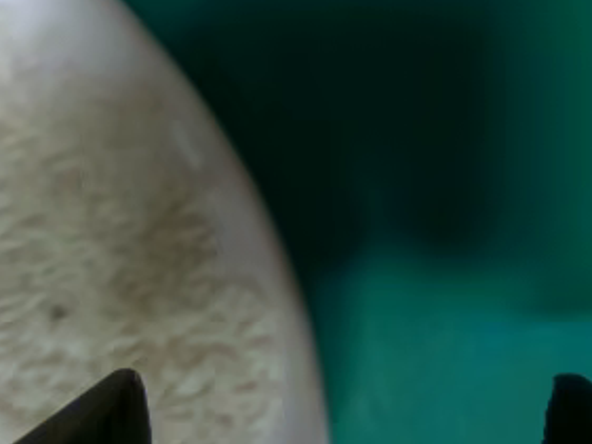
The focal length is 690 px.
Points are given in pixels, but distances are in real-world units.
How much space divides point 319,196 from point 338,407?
0.129ft

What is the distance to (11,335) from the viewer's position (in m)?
0.114

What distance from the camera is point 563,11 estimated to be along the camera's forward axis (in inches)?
3.86

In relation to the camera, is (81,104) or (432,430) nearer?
(81,104)

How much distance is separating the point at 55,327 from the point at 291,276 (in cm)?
3.8

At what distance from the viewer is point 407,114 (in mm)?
106

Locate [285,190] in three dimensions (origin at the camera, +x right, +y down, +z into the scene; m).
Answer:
(-0.002, -0.005, 0.114)

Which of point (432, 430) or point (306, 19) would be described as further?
point (432, 430)

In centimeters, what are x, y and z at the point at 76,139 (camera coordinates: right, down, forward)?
(-3.3, -1.3, 10.5)

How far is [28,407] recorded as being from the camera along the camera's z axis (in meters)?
0.117

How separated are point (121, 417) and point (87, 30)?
0.182 ft

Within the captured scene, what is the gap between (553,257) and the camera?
111 mm

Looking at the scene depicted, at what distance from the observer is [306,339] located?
0.386 ft

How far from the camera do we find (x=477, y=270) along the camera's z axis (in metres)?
0.113

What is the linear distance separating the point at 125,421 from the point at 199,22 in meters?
0.059

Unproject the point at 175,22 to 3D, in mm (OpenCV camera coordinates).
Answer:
(-19, -32, 107)

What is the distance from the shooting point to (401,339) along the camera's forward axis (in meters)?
0.119

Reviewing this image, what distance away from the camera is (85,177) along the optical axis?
0.349ft

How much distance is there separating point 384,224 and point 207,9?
0.147 feet

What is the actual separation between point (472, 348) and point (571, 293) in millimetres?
19
